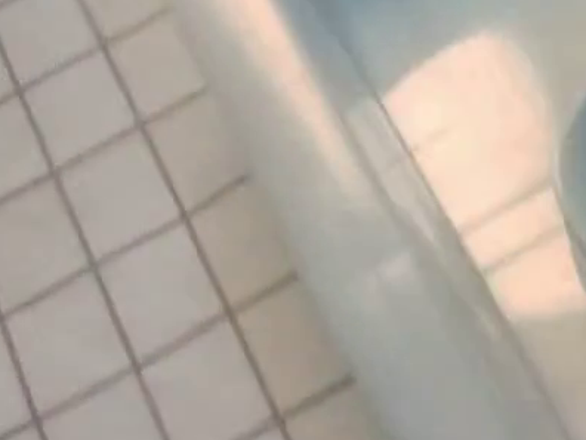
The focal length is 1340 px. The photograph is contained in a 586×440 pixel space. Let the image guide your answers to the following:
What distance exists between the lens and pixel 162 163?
0.562 m

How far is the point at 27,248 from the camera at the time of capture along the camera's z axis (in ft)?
1.851

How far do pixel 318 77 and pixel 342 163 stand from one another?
30mm

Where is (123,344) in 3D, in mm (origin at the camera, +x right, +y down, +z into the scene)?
(-62, 47, 527)

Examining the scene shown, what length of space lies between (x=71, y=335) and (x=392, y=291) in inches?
8.74

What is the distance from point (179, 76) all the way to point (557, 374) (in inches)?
8.47

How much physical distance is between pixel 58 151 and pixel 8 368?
0.313 ft

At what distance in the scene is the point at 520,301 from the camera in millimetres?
475

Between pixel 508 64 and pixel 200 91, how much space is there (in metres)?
0.130

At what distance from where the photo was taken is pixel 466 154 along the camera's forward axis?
51.1 centimetres

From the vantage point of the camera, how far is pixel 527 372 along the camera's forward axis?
46.1 cm

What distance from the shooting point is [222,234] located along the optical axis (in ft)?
1.757

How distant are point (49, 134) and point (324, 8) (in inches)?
4.94

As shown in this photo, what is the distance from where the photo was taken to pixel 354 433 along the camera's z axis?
0.476 meters

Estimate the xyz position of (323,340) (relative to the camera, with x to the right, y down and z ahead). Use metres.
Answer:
(0.011, 0.044, 0.498)

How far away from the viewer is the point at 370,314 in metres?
0.343

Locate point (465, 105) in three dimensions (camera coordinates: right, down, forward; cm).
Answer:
(6.6, -4.5, 52.2)

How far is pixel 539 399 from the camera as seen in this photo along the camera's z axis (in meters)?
0.455
